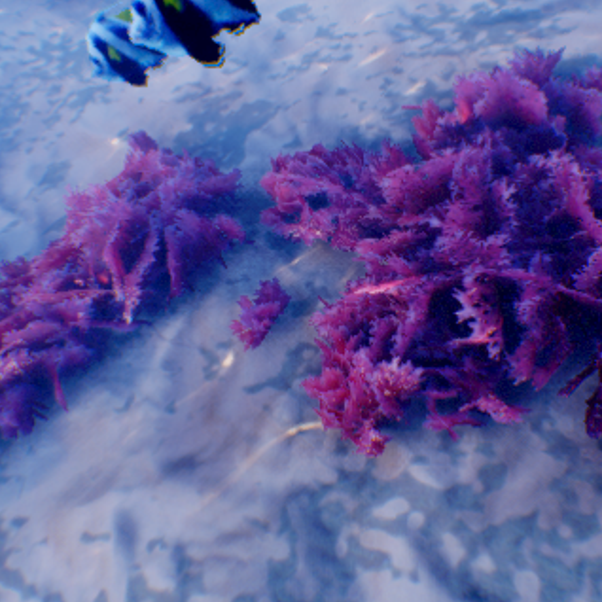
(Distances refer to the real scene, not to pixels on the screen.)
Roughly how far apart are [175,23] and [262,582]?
2556 mm

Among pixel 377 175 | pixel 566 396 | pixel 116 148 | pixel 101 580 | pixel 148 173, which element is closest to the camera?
pixel 566 396

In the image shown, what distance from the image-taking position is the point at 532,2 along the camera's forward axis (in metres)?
5.26

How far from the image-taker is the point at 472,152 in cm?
328

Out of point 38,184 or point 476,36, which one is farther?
point 38,184

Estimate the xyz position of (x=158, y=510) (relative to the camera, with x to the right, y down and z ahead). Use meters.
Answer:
(-0.78, 1.14, 3.56)

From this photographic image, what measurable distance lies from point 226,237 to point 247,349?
113 centimetres

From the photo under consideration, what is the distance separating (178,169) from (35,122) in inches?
142

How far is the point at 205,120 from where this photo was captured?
5950mm

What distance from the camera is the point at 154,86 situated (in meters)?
6.78

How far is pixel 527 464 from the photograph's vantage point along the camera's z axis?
2951 millimetres

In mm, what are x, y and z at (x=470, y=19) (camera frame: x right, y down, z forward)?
(1616, -2682, 5439)

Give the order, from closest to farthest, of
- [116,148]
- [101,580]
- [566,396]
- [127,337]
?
[566,396], [101,580], [127,337], [116,148]

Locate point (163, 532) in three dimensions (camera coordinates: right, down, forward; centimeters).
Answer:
(-72, 123, 346)

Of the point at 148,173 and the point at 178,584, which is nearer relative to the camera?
the point at 178,584

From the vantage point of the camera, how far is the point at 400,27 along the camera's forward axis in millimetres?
5778

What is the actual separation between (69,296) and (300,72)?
3.14 metres

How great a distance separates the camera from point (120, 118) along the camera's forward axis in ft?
21.6

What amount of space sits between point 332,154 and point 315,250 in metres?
0.78

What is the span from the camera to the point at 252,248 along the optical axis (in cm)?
457

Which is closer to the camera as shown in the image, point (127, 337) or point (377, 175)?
point (377, 175)

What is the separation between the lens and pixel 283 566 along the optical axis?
10.2 feet

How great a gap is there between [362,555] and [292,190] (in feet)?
7.98
